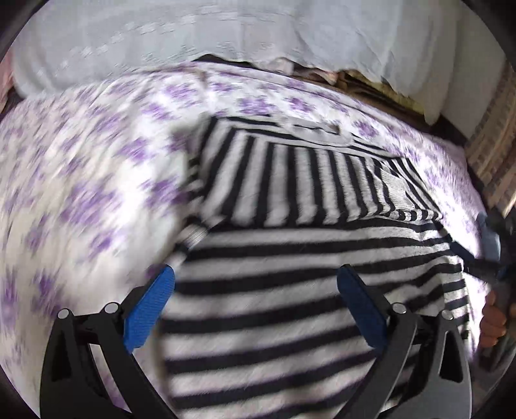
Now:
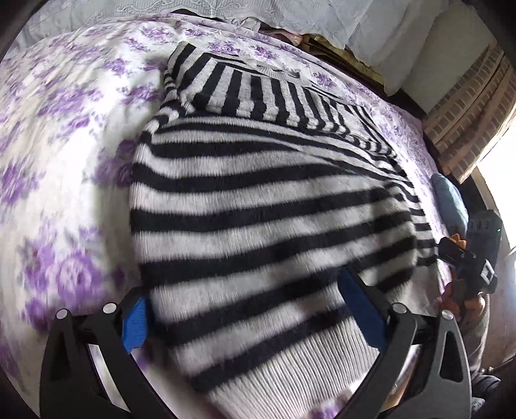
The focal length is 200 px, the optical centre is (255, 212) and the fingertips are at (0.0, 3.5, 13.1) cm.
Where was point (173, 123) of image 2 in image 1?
[197, 248]
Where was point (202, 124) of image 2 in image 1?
[227, 249]
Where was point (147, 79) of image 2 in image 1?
[171, 166]
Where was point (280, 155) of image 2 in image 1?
[313, 285]
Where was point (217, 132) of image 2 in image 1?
[243, 259]
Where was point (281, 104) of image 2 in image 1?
[318, 195]
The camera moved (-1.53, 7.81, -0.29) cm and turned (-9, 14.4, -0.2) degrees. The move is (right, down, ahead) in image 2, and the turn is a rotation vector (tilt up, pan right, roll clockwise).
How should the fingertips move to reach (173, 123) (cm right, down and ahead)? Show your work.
In image 1: (197, 248)
Lens distortion: too large to triangulate
Estimated depth ≈ 14.0 cm
Right of the camera ≈ -6.7 cm
Down from the camera ≈ -7.2 cm
From the fingertips = (right, down, depth) - fingertips = (-6.7, -7.2, 14.0) - (0.0, 3.5, 13.1) = (-6.7, -10.7, 0.9) cm
Would closing now pinch that exact spot? no
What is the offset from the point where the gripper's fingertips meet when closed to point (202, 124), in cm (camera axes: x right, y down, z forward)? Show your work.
In image 1: (227, 249)
Lens distortion: too large to triangulate
Estimated depth ≈ 15.0 cm
Right of the camera ≈ -4.4 cm
Down from the camera ≈ -7.3 cm
From the fingertips = (right, down, depth) - fingertips = (-4.4, -7.3, 15.0) - (0.0, 3.5, 13.1) = (-4.4, -10.8, 1.9) cm
Would closing now pinch that exact spot? no
